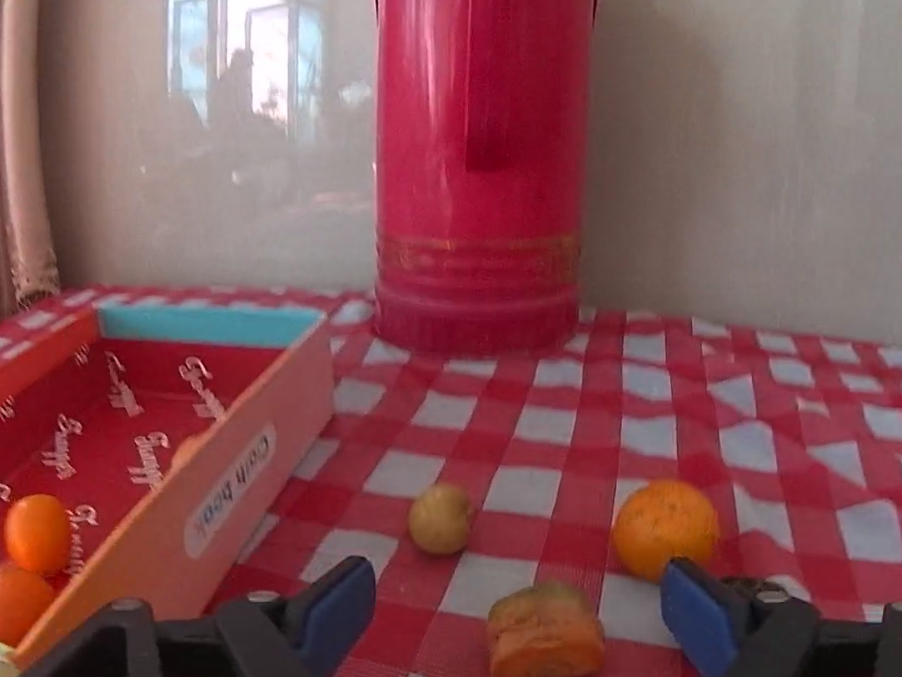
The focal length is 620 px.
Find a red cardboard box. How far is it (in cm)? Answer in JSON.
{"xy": [146, 514], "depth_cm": 15.7}
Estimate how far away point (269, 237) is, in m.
0.537
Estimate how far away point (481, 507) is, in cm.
26.3
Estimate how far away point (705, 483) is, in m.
0.282
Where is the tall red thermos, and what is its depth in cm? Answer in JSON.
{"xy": [483, 106], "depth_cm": 31.0}
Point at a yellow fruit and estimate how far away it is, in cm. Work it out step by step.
Position in the image: (439, 519)
Edge pixels: (434, 556), (445, 482)
Span in the image = √((445 − 434)² + (556 − 482)²) = 75 px
Actual span ≈ 2.8 cm
Distance from the camera = focal length × actual span ÷ span in the image = 620 × 2.8 ÷ 75 = 23.1 cm
